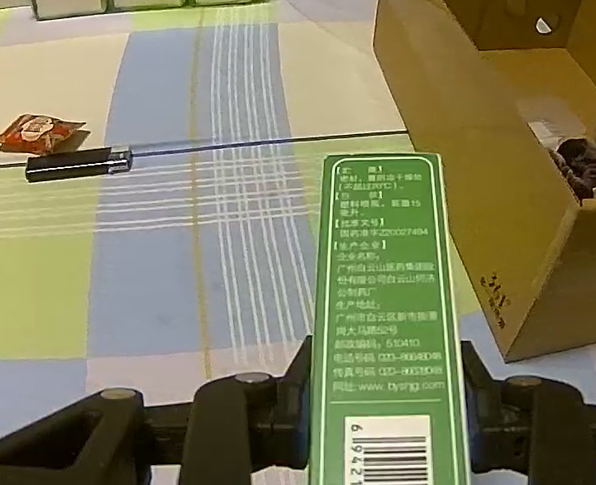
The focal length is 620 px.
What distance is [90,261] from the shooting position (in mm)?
386

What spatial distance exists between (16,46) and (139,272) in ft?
1.04

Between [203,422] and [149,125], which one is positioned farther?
[149,125]

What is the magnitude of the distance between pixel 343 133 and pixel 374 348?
372 millimetres

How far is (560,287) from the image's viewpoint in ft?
0.94

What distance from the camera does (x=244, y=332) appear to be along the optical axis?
0.36m

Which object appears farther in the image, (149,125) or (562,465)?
(149,125)

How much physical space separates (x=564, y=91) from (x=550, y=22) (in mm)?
81

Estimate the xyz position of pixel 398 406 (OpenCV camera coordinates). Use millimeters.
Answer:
(18, 31, 111)

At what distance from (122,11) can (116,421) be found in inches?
22.88

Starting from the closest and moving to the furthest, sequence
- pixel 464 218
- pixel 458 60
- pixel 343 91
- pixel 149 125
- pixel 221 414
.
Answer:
pixel 221 414
pixel 458 60
pixel 464 218
pixel 149 125
pixel 343 91

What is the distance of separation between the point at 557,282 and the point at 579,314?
4.4cm

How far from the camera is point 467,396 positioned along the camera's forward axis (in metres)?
0.11

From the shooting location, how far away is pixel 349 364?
0.386 feet

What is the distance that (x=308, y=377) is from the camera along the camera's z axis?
0.12 m

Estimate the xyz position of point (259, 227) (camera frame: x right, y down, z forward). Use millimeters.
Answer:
(-26, -10, 412)

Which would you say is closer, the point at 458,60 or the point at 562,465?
the point at 562,465

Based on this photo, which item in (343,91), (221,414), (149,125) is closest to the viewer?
(221,414)

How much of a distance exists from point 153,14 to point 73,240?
0.29 metres

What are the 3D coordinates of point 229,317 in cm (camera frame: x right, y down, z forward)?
(-4.1, 4.4, 36.3)

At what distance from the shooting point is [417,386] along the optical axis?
113 millimetres

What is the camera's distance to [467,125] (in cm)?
35.2

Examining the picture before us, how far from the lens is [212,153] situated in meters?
0.46
